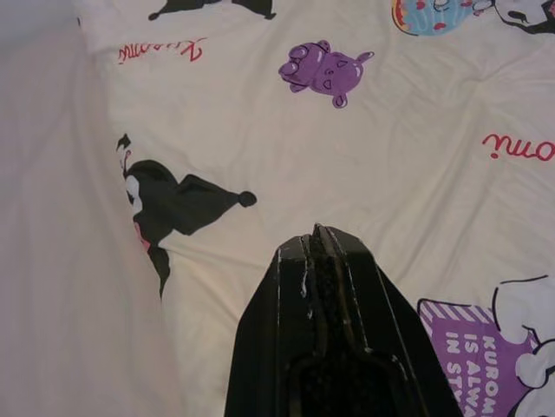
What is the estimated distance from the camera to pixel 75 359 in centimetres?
35.7

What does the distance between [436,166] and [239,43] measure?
0.920 feet

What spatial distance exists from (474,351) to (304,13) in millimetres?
405

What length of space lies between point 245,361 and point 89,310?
0.38m

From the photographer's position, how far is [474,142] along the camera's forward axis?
0.32m

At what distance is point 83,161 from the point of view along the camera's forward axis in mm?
475

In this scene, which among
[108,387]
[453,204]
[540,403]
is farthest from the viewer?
[108,387]

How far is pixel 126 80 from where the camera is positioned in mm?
451

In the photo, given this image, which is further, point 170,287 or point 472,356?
point 170,287

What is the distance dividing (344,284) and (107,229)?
40.6 cm

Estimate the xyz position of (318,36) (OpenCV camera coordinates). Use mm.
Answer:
(42, -203, 416)

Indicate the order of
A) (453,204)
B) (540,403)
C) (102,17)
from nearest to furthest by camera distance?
1. (540,403)
2. (453,204)
3. (102,17)

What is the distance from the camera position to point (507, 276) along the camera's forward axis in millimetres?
261

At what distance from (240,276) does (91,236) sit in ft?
0.73

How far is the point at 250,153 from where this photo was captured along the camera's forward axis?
0.36 metres

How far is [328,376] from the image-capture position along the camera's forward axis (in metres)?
0.06

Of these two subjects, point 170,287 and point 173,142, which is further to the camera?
point 173,142

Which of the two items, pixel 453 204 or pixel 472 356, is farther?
pixel 453 204

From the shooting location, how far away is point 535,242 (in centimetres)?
26.8

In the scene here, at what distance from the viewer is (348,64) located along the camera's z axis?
389 millimetres

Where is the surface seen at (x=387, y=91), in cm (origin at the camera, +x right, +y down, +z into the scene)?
(10.6, -12.1, 36.4)

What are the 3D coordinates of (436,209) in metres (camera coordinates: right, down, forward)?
(0.127, 0.000, 0.295)

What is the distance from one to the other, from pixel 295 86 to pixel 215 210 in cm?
16.3
